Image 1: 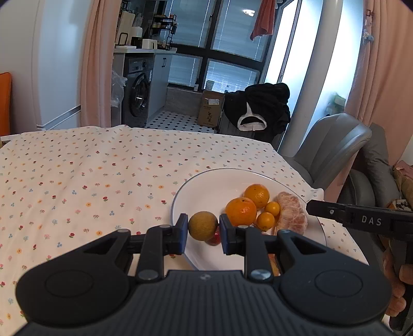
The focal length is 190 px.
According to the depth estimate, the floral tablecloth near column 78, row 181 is 0.24 m from the camera.
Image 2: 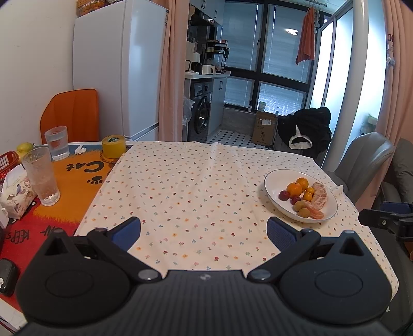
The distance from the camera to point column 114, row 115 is 1.00 m.
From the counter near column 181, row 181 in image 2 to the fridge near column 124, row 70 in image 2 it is 0.77 m.
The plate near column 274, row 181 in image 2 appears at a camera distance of 0.48 m.
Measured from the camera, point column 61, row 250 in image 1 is 0.16 m away.
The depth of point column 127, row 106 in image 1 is 1.49 m.
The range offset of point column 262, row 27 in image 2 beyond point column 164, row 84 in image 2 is 0.95 m.
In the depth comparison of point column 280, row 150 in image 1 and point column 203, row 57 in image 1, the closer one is point column 280, row 150 in image 1.
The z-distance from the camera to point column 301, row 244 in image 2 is 0.08 m.
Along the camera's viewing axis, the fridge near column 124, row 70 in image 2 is 0.85 m out.
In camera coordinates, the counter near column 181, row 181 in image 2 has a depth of 0.48 m.
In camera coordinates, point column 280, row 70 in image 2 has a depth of 2.37 m.
